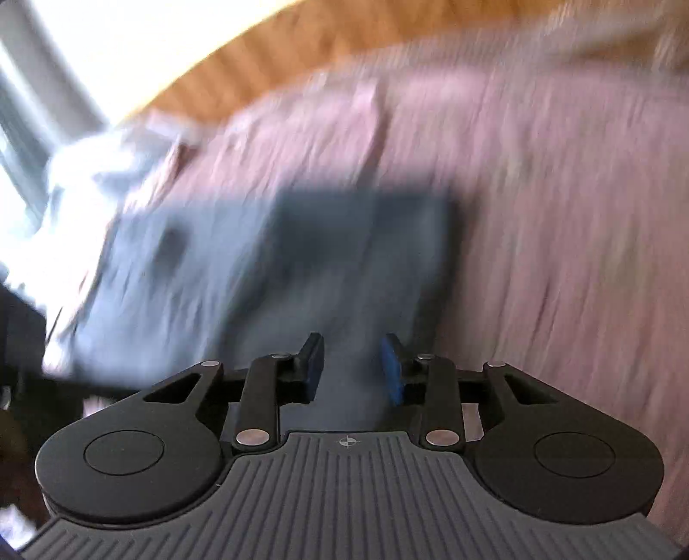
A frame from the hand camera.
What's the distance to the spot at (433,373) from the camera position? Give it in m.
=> The camera is 0.089 m from the spot at (433,373).
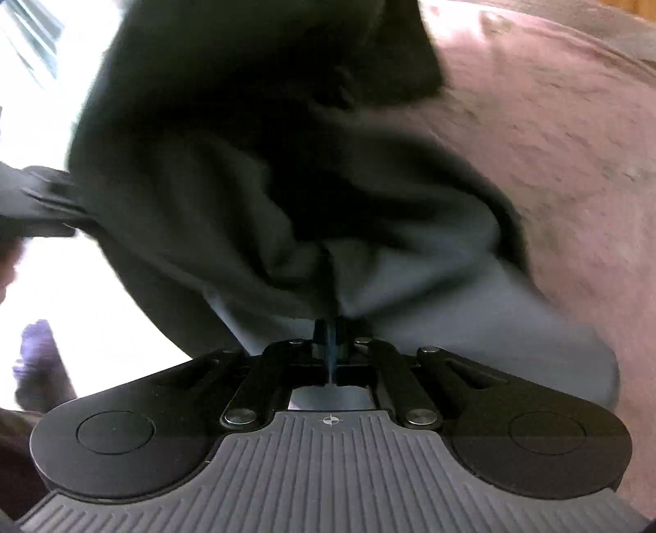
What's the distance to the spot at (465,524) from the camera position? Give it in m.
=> The camera is 0.033 m from the spot at (465,524).
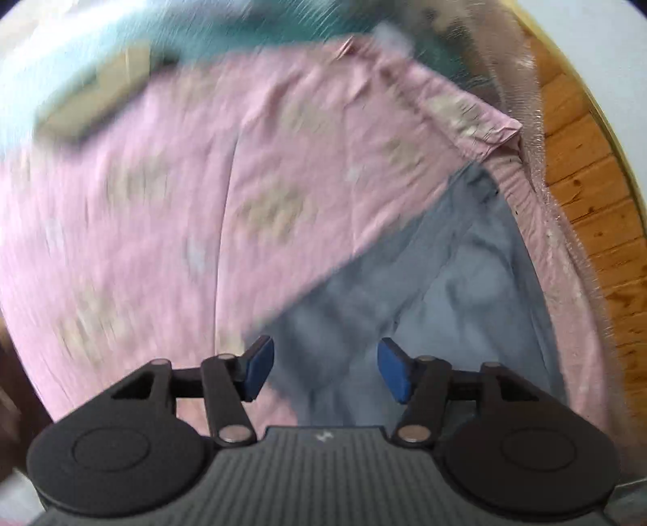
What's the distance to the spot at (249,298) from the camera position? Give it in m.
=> The camera is 0.231 m from the spot at (249,298).
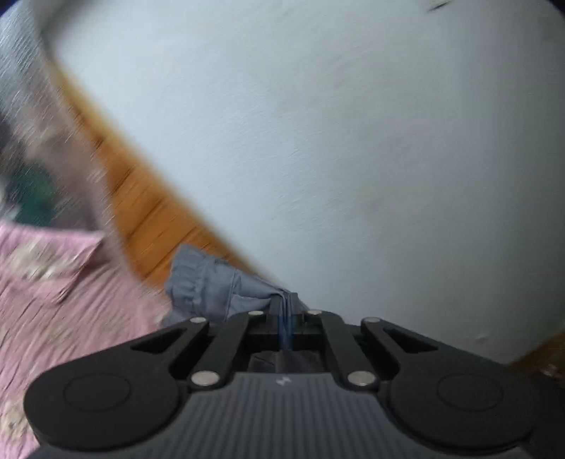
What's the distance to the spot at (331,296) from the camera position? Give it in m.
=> The camera is 0.616 m from the spot at (331,296).
